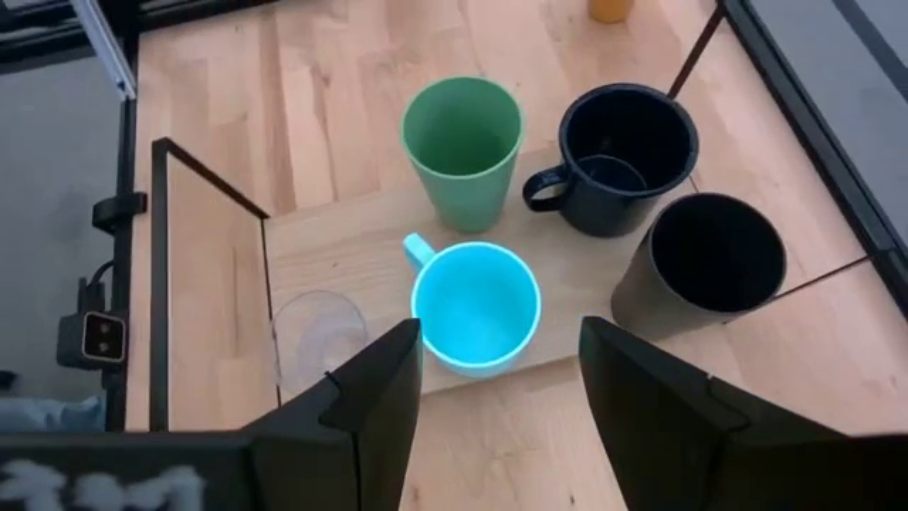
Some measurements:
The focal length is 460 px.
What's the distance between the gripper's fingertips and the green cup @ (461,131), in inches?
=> 11.3 in.
